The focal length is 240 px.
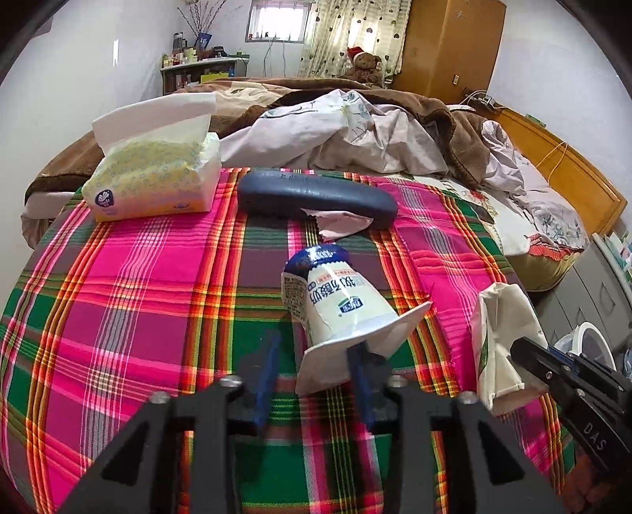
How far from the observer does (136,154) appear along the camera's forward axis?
0.160 meters

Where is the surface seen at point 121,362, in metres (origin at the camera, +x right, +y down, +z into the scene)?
(-0.118, 0.055, 0.108)

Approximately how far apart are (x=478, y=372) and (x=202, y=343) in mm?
168

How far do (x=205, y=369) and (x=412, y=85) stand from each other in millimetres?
2310

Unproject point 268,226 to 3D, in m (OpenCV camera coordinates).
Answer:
(-0.037, -0.040, 0.204)

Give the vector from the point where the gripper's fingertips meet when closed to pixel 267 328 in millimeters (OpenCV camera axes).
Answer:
(-27, -1, 14)

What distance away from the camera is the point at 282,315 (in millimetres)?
152

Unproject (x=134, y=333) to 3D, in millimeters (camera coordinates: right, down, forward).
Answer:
(-115, 39, 123)

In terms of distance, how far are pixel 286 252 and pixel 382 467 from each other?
16.3cm

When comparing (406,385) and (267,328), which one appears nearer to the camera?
(406,385)

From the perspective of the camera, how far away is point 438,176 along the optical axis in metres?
0.666

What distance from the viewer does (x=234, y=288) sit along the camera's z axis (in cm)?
15.9

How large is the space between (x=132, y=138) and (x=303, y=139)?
31.2cm

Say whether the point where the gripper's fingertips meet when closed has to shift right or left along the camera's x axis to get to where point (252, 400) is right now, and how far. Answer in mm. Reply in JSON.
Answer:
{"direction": "left", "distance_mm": 19}

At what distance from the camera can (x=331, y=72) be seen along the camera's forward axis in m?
1.752

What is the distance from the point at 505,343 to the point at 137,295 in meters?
0.261

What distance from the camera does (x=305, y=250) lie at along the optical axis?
0.122 m

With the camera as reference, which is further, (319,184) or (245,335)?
(319,184)

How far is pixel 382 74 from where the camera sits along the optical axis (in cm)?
169.1

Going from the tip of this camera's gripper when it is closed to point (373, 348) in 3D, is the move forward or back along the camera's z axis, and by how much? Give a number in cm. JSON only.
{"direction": "back", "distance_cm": 3.2}

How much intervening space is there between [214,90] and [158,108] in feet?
3.692

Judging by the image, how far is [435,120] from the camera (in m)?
0.580

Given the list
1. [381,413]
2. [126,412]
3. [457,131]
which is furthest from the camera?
[457,131]

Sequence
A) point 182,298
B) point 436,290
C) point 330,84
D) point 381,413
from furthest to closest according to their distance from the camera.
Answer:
point 330,84
point 436,290
point 182,298
point 381,413

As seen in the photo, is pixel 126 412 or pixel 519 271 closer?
pixel 126 412

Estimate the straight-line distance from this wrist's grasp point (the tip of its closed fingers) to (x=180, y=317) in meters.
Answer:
0.085

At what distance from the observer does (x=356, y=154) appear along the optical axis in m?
0.488
